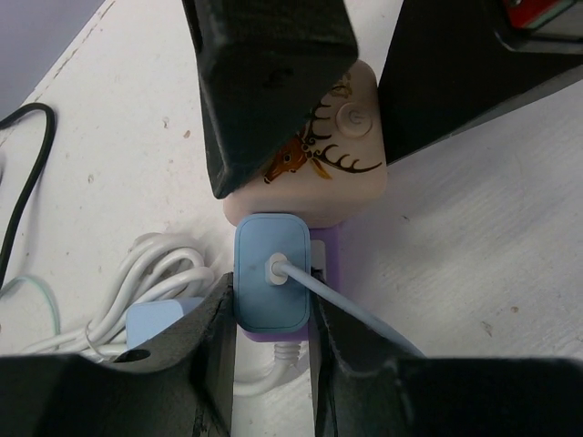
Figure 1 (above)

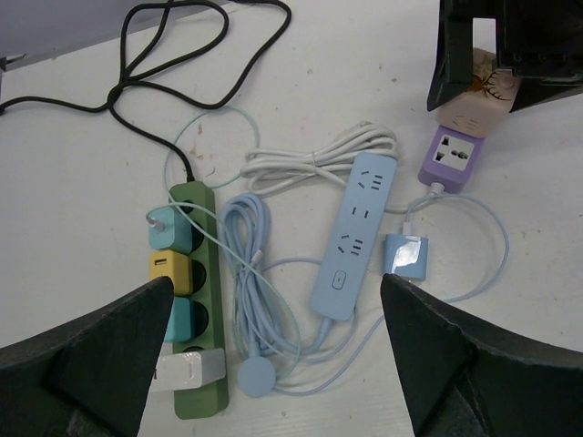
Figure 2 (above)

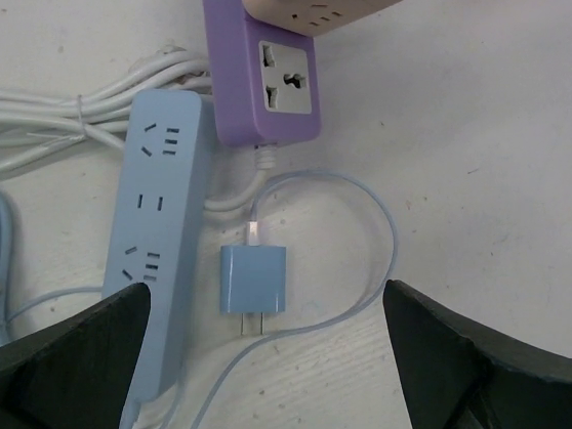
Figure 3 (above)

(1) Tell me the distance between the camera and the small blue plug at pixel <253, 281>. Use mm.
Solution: 248
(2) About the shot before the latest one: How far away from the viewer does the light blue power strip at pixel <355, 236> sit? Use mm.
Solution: 356
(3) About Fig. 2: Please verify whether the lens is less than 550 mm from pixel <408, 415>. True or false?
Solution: True
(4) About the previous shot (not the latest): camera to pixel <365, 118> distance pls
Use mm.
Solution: 430
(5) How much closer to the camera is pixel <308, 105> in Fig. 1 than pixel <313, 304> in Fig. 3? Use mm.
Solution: 215
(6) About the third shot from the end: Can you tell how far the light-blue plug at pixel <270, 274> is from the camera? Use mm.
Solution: 121
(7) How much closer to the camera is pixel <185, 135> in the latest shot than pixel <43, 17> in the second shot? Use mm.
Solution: 294
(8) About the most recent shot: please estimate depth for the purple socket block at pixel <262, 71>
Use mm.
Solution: 188
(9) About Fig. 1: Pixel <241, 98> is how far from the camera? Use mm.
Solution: 56
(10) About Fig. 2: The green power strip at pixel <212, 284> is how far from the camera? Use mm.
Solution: 380
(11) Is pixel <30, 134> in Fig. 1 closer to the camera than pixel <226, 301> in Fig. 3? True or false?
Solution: False
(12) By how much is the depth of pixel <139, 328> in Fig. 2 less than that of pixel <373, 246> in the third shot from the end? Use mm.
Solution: 78
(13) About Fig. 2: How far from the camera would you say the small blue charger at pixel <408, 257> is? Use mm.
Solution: 349
